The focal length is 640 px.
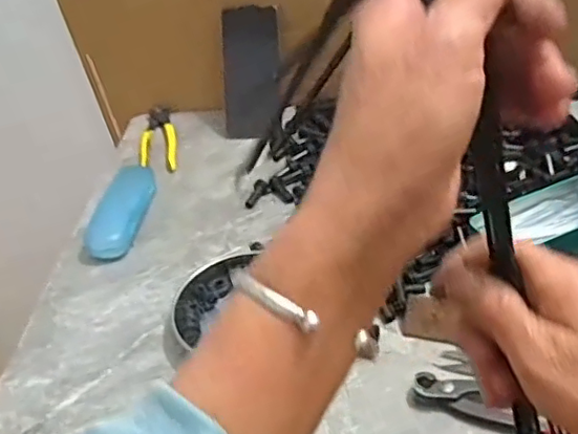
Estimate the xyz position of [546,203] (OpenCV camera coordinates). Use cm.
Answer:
(26.9, -1.3, 67.3)

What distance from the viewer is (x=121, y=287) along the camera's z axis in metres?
0.646

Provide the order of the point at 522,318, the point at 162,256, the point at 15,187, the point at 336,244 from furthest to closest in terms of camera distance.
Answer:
the point at 15,187 > the point at 162,256 > the point at 522,318 > the point at 336,244

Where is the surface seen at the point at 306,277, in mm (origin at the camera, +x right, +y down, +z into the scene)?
(6, 21, 217)

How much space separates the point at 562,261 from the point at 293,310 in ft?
0.460

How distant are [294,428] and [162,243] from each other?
48.2 cm

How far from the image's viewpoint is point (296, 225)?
0.733 ft

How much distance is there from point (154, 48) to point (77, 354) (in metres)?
0.516

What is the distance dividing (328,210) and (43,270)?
151.9cm

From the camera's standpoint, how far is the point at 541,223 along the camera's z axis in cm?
65.3

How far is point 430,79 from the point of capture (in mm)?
212

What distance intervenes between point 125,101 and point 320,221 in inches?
32.21

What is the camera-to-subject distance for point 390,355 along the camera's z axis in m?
0.544

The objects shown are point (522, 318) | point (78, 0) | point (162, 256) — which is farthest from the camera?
point (78, 0)

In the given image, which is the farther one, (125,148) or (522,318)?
(125,148)

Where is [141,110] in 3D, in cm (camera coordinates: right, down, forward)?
(-22.8, -16.3, 98.3)

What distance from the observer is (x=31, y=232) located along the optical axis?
1.572 meters

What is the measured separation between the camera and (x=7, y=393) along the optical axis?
54.3 centimetres

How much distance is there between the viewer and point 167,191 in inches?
30.33

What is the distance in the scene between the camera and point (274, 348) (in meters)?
0.217

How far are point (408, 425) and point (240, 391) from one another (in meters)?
0.314

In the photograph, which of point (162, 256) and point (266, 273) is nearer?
point (266, 273)

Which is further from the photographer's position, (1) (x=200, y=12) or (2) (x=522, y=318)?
(1) (x=200, y=12)
